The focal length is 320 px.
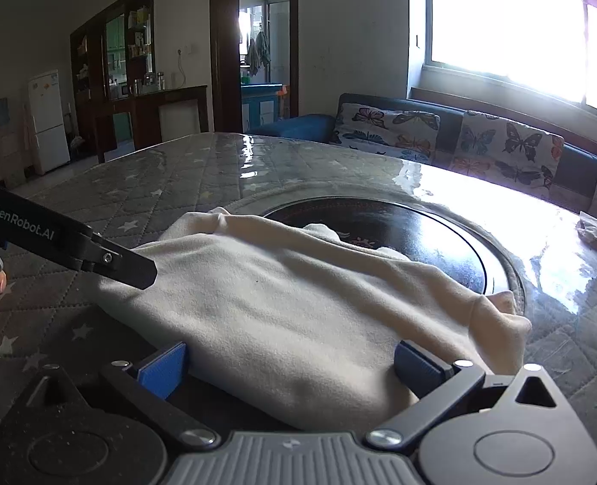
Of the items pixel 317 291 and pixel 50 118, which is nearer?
pixel 317 291

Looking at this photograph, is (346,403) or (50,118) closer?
(346,403)

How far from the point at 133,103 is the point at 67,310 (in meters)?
2.523

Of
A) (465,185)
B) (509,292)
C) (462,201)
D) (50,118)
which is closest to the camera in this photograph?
(509,292)

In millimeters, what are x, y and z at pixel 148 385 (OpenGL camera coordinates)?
(-50, -47, -90)

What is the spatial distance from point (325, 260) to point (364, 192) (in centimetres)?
20.2

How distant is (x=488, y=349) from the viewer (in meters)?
0.149

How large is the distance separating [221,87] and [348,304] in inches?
110.42

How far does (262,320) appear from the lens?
0.164m

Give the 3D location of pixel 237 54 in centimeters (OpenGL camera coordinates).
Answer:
(-53.8, 170.8, -247.9)

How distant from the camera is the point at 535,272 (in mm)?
248

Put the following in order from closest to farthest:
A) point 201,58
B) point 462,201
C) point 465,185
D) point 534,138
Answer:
point 462,201
point 465,185
point 534,138
point 201,58

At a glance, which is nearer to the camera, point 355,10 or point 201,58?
point 355,10

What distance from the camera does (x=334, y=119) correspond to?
1.894 m

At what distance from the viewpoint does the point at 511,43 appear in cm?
172.4

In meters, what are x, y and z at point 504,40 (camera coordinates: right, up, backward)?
(1.625, 1.643, -1.742)

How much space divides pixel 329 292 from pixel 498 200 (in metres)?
0.365

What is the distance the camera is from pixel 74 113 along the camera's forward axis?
3644mm

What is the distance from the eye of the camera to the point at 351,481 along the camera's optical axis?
1.53 inches

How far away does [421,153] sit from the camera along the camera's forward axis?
1.632 metres

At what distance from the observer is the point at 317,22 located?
1817 millimetres

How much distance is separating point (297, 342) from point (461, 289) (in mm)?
119

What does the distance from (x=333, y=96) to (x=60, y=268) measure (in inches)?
82.86
